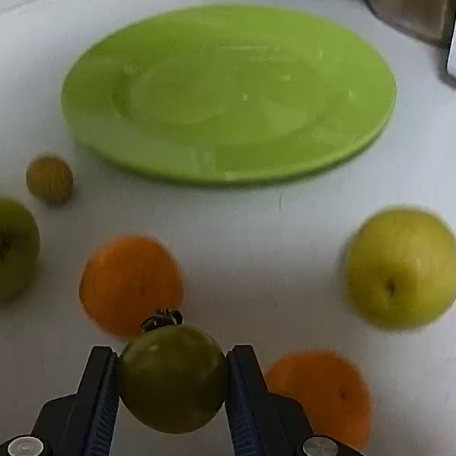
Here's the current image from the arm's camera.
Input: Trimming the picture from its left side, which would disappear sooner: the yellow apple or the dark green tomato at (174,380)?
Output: The dark green tomato.
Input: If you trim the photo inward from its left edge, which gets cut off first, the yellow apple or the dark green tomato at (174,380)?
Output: The dark green tomato.
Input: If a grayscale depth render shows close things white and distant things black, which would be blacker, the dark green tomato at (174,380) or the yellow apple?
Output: The yellow apple.
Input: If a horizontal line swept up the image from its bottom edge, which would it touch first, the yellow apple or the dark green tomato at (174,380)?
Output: The dark green tomato.
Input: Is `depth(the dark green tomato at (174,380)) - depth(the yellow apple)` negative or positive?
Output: Negative.
